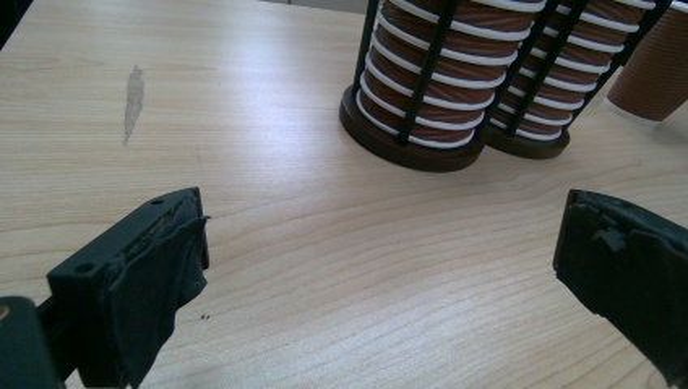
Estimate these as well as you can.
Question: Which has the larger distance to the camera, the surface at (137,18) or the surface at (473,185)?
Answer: surface at (137,18)

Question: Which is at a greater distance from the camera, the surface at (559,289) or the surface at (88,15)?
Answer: surface at (88,15)

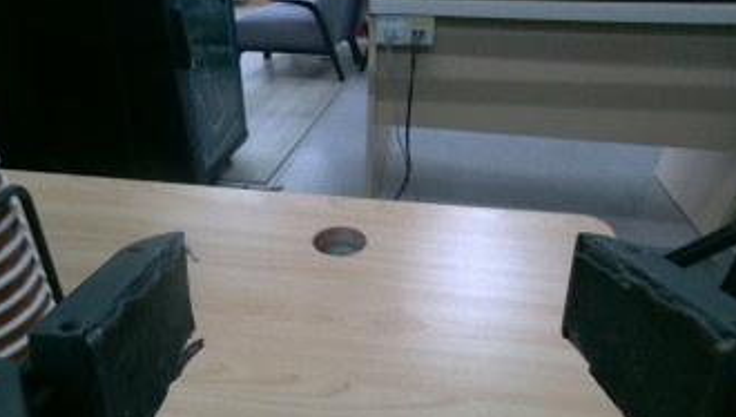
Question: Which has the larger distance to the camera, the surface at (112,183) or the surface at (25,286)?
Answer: surface at (112,183)

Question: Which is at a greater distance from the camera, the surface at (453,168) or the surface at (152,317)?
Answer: surface at (453,168)

